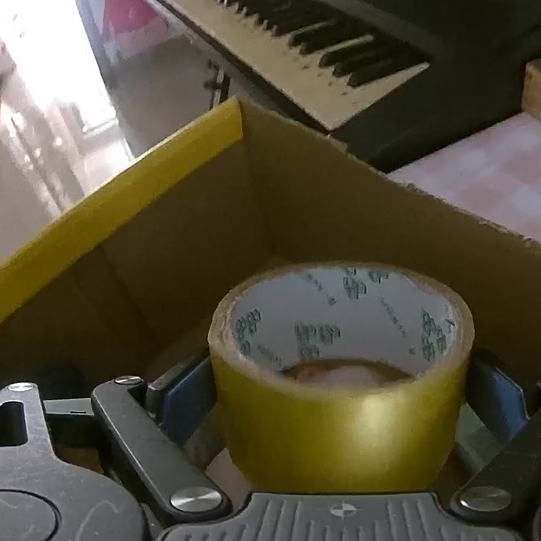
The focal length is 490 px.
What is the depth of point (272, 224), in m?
0.29
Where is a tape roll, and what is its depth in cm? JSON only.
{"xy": [293, 436], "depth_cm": 10.0}
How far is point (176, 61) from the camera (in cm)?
222.7
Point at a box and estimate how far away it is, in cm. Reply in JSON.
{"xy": [118, 290], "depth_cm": 22.8}
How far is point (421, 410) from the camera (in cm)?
10.1
